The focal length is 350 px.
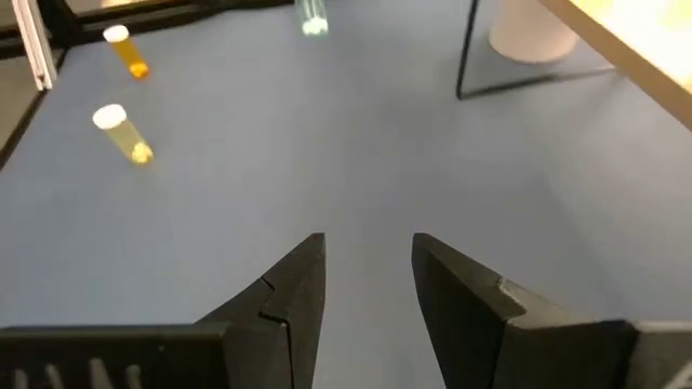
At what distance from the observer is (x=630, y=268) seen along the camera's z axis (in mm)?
249

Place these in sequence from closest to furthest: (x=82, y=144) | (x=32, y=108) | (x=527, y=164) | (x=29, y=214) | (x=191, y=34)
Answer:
1. (x=527, y=164)
2. (x=29, y=214)
3. (x=82, y=144)
4. (x=32, y=108)
5. (x=191, y=34)

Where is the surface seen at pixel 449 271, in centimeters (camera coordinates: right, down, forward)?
(2.4, 1.8, 7.9)

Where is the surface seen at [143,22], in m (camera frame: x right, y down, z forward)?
(-0.311, -0.263, 0.541)

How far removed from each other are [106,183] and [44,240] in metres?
0.072

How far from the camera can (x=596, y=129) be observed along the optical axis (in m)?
0.332

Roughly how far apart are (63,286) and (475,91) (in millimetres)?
428

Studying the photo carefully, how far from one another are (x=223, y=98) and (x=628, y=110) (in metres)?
0.434

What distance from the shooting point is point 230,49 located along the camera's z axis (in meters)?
0.490

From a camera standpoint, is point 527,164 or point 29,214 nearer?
point 527,164

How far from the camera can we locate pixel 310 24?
51.0 cm

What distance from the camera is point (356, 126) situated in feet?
1.207

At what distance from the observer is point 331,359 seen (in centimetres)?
23.4

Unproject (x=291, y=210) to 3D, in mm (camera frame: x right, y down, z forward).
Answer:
(-46, 17, 312)

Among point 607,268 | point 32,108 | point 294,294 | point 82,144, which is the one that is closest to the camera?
point 294,294

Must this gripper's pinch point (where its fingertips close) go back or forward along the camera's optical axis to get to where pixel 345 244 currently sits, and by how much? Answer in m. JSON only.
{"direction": "forward", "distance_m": 0.176}

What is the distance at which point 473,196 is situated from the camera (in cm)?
30.1

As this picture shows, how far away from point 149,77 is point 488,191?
0.447 metres

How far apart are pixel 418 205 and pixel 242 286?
0.158 metres

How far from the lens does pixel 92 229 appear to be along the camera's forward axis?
32.2cm

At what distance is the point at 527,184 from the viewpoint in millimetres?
302

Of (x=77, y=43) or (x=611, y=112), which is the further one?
(x=77, y=43)

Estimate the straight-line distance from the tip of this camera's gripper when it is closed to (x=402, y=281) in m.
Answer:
0.163

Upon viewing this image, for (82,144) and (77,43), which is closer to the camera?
(82,144)

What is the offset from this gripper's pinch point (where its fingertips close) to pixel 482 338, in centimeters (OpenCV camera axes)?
(1.6, 1.0, -4.3)

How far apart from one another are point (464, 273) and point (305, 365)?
0.039 metres

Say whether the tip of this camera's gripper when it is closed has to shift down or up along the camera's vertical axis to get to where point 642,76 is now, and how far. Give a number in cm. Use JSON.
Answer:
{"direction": "up", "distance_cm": 7.3}
